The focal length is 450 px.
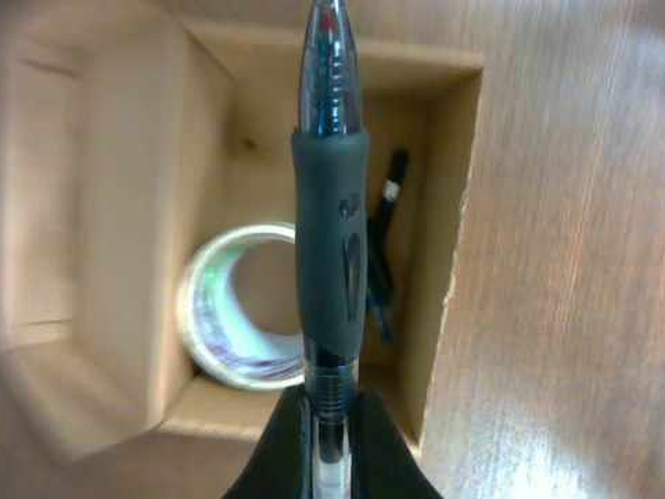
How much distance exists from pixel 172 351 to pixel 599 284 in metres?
0.289

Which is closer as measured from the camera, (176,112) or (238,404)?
(238,404)

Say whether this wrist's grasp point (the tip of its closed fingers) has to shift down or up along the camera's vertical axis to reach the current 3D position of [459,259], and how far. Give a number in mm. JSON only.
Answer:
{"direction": "up", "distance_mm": 27}

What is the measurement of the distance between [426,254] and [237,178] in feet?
0.435

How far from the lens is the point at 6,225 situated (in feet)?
0.939

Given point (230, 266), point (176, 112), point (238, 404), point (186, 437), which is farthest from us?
point (186, 437)

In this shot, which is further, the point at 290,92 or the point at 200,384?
the point at 290,92

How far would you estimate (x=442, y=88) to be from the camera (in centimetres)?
24.7

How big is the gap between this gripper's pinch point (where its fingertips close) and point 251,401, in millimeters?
170

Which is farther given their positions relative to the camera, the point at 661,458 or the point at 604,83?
the point at 661,458

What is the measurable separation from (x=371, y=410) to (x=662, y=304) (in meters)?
0.333

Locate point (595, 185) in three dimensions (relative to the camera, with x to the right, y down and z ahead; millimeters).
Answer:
(180, -44, 303)

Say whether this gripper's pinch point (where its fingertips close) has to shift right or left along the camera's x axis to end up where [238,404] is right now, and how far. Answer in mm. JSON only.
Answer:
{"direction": "left", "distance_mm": 52}

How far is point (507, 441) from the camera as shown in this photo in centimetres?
33.4

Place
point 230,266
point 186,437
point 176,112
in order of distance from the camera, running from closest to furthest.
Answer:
point 176,112 → point 230,266 → point 186,437

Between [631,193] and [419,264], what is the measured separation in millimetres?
159

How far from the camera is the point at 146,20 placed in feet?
0.933

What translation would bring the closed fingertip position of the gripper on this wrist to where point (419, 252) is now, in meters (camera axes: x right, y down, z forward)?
(0.056, -0.032, 0.196)

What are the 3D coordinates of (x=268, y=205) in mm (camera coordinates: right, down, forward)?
(-43, -29, 303)

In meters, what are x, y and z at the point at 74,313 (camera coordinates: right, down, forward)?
(-0.178, 0.044, 0.311)

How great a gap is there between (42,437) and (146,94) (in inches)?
10.19

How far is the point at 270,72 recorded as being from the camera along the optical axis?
0.289 metres

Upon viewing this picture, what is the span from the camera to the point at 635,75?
0.292 meters

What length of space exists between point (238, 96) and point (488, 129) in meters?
0.166

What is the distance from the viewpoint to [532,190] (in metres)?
0.304

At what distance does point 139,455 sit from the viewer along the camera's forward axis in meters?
0.334

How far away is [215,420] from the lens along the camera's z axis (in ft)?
0.768
